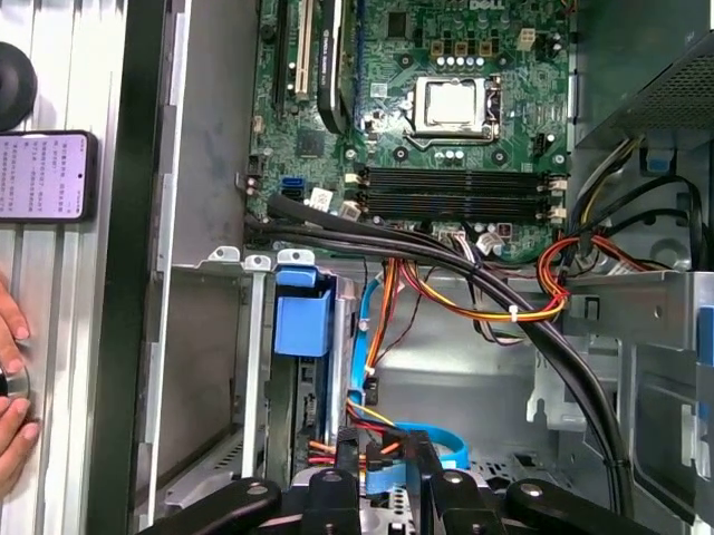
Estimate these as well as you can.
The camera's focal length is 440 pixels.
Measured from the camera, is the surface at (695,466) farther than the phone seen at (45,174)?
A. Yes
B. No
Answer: B.
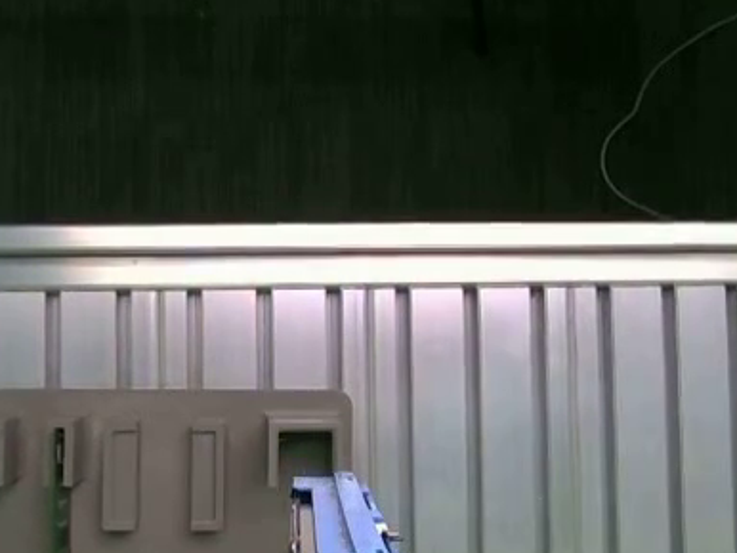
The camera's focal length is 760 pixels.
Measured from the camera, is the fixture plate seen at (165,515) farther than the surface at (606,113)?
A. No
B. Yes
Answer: A.
